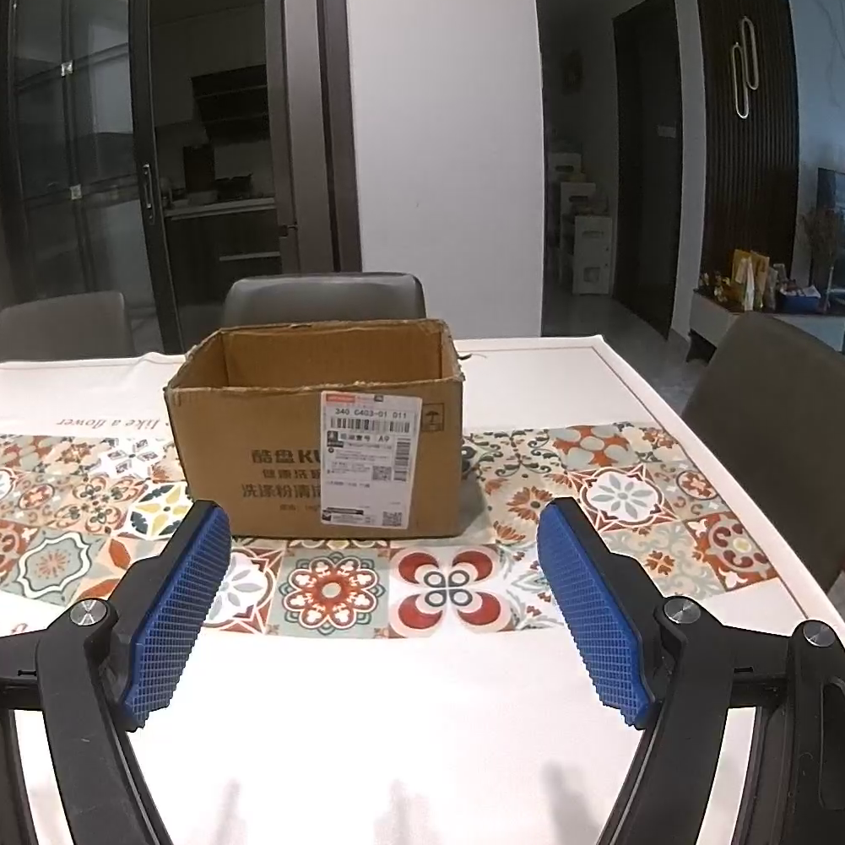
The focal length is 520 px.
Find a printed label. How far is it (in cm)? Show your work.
Position in the image: (367, 430)
Endpoints: (322, 458), (414, 464)
Apparent span = sqrt((414 - 322)^2 + (464 - 458)^2) = 92 px
Real span ≈ 7.1 cm
Depth = focal length * real span / apparent span = 520 * 7.1 / 92 = 40.1 cm
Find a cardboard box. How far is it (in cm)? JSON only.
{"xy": [246, 396], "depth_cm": 37.7}
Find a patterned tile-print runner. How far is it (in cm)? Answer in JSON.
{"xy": [62, 514], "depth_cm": 46.5}
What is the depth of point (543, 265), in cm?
161.5
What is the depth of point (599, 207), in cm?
348.5
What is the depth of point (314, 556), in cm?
41.7
